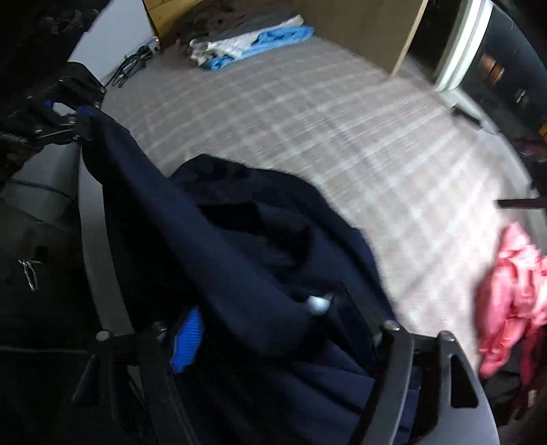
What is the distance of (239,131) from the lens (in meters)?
0.267

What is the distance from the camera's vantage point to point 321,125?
262 millimetres

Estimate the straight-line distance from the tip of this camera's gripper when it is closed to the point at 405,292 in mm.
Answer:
154

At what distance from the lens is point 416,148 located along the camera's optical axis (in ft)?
0.797

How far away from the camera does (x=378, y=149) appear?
24.5cm

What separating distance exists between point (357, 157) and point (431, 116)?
0.707ft

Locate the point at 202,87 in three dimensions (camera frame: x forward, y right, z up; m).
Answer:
(0.311, -0.133, 0.260)

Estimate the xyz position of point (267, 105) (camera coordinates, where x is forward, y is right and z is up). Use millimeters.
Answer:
(281, -11, 183)

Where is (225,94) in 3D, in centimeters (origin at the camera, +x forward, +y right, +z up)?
(29.8, -8.4, 22.4)

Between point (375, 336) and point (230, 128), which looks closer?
point (375, 336)

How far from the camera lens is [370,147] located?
24.6 centimetres

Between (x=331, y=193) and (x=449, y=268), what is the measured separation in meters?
0.178

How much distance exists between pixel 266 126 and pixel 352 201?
153 millimetres

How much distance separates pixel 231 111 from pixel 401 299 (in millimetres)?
335

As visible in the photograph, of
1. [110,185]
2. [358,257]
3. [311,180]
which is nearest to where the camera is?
[110,185]

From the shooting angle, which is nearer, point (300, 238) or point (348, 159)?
point (300, 238)

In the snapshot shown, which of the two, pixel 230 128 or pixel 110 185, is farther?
pixel 230 128

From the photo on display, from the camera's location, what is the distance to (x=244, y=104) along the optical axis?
28.5cm

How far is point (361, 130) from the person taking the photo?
25.6 cm

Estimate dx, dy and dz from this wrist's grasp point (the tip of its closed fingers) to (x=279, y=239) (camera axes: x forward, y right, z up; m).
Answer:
(0.050, 0.003, 0.027)

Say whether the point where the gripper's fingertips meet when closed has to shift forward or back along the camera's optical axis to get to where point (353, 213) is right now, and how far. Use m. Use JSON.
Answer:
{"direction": "forward", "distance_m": 0.090}

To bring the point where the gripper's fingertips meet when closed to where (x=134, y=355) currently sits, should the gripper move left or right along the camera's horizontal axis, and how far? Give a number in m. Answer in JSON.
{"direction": "left", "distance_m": 0.054}

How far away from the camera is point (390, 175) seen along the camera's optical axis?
23.1cm

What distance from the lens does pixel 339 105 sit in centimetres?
27.4

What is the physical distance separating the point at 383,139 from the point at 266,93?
0.637 ft

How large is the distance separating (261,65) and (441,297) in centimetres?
48.3

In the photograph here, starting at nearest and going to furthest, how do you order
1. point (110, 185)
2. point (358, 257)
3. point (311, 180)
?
point (110, 185), point (358, 257), point (311, 180)
